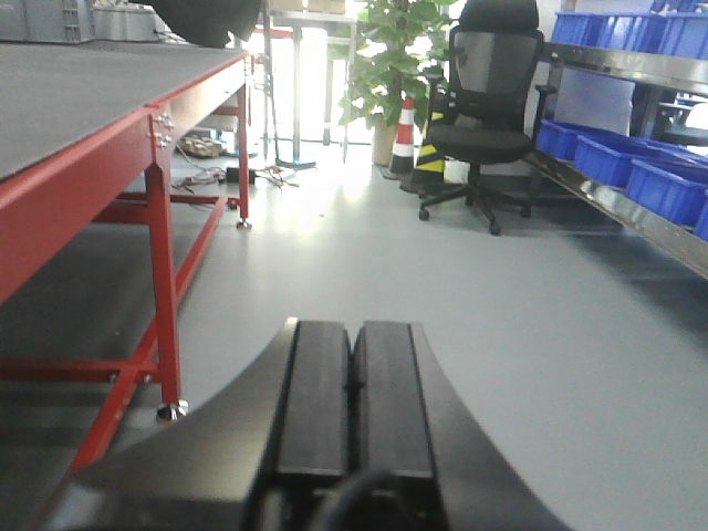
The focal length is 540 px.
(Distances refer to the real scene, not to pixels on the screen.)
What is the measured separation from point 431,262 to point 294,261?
1.972ft

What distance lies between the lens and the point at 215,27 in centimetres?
263.4

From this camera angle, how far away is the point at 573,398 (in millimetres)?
1591

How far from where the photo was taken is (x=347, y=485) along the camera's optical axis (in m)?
0.069

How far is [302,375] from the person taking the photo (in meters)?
0.096

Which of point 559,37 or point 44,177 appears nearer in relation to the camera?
point 44,177

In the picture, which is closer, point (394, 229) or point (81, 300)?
point (81, 300)

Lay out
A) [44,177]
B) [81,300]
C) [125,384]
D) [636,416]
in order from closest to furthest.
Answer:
1. [44,177]
2. [125,384]
3. [636,416]
4. [81,300]

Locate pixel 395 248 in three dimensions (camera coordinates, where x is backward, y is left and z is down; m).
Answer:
(-2.575, -0.239, 0.036)

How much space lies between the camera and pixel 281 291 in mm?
2052

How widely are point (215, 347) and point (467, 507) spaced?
1650 mm

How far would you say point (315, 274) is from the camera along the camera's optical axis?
222.8cm

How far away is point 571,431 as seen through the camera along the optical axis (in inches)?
57.44

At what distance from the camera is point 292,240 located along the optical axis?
2.533m

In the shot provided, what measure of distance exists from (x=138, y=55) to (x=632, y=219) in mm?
1912

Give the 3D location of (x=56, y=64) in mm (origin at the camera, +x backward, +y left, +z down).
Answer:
(-1624, 821, -504)

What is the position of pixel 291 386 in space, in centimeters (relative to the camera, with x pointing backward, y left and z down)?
(-9.6, 0.9, 2.5)

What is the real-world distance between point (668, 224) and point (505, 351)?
73.3 cm

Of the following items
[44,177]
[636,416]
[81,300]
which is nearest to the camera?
[44,177]

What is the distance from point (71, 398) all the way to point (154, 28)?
190.1cm

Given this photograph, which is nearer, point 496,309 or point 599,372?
point 599,372

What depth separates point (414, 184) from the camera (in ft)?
10.635

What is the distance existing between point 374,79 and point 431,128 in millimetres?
912
